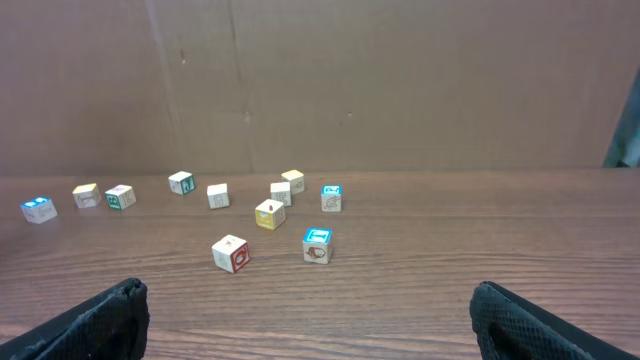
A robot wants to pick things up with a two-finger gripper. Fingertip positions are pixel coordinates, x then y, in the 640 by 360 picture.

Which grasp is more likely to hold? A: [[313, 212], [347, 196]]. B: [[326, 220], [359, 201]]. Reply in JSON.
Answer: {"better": "A", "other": "slips"}

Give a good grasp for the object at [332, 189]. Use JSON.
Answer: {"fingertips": [[309, 205], [353, 204]]}

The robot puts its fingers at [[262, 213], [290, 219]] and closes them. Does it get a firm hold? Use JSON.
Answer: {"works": true}

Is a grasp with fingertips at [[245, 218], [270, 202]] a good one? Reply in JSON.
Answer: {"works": false, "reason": "misses"}

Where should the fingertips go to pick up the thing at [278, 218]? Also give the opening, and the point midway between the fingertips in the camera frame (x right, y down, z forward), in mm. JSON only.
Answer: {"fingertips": [[250, 222], [292, 216]], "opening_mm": 61, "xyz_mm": [-67, 60, 474]}

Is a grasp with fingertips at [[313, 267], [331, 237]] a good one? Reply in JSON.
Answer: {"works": true}

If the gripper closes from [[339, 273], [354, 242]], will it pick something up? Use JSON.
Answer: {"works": false, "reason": "misses"}

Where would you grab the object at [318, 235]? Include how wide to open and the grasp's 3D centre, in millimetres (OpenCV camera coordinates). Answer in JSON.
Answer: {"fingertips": [[298, 248], [340, 253]], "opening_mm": 53, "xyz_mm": [3, 89, 402]}

